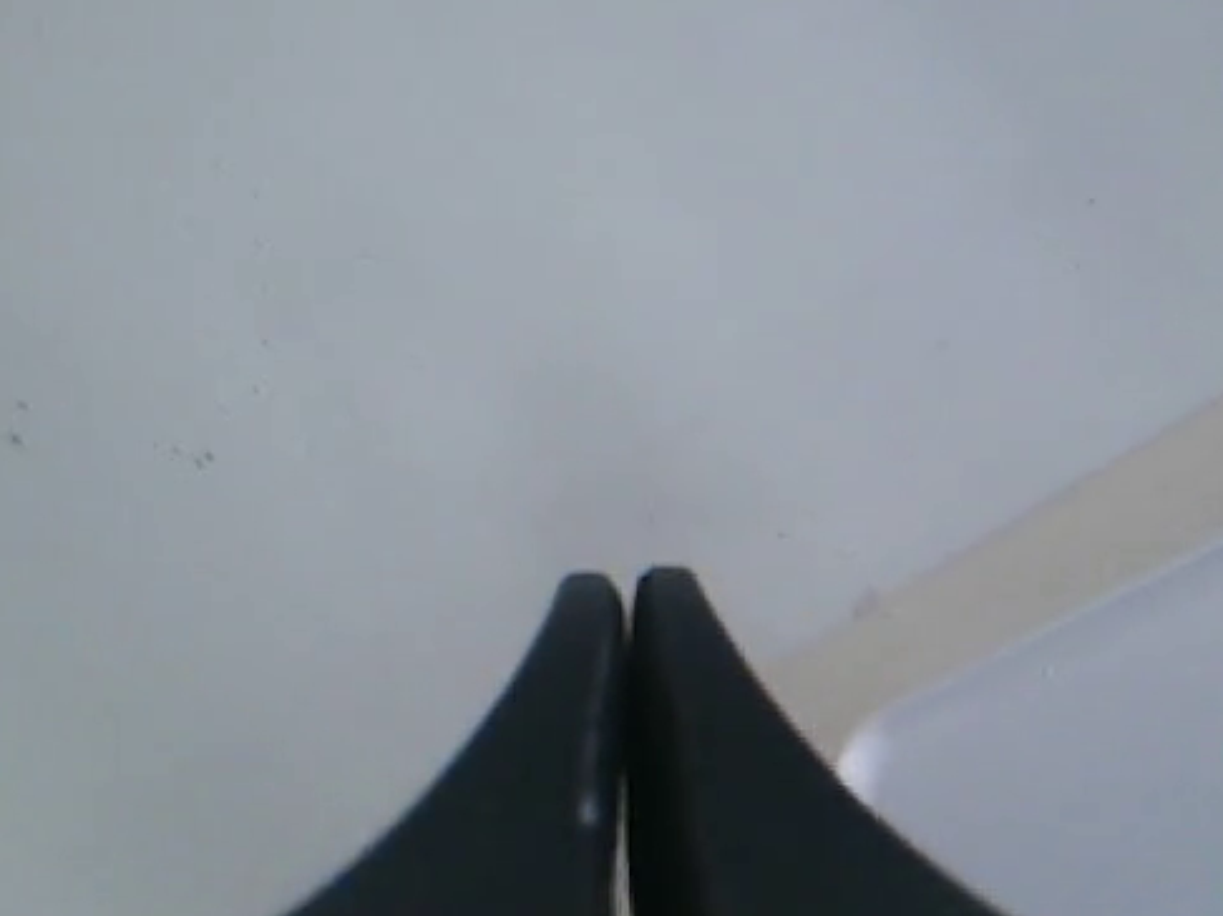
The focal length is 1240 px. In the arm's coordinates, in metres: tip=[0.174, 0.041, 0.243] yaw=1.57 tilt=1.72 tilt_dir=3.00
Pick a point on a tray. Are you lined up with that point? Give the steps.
Tray: pixel (1194, 768)
Going straight down, the gripper lands: below the image
Error right in the image ≈ 0.044 m
Error up in the image ≈ 0.308 m
Image right, in the arm's axes = (cos(yaw), sin(yaw)) = (cos(1.57), sin(1.57)) = (0.001, 1.000)
Image up, in the arm's axes = (-sin(yaw), cos(yaw)) = (-1.000, 0.001)
Move = error right * image right + error up * image up = 0.044 * (0.001, 1.000) + 0.308 * (-1.000, 0.001) = (-0.308, 0.044) m
New position = tip + move = (0.174, 0.041) + (-0.308, 0.044) = (-0.134, 0.085) m
Distance to move = sqrt((-0.308)^2 + 0.044^2) = 0.311 m
Lined up (within 0.02 m)? 0.311 >= 0.02, so no
